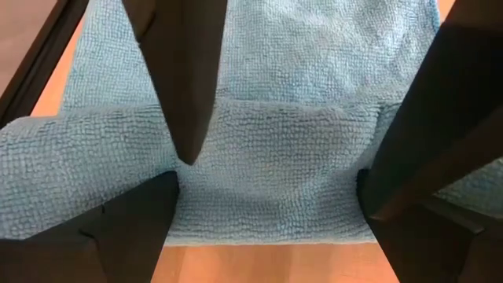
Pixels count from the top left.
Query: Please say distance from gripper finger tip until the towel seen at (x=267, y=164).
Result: ~12 mm
